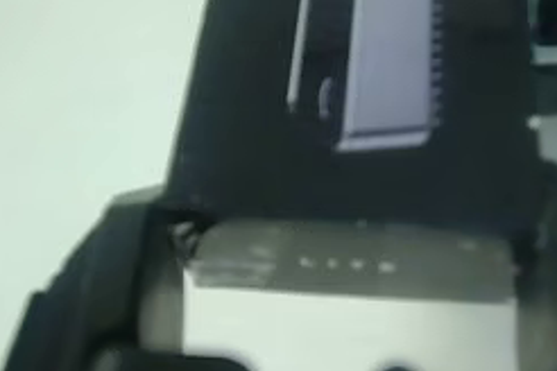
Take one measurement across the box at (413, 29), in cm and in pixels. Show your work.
Real size ≈ 5.1 cm
Endpoints: (203, 23), (529, 33)
Size in the image = √((529 − 203)² + (33 − 23)²) = 326 px
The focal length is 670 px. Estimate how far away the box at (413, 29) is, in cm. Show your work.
Distance = focal length × real size / size in the image = 670 × 5.1 / 326 = 10.5 cm
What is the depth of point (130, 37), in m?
0.25
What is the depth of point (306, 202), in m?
0.09
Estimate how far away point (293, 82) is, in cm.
10.0
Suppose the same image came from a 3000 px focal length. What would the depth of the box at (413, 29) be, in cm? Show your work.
Distance = focal length × real size / size in the image = 3000 × 5.1 / 326 = 46.9 cm
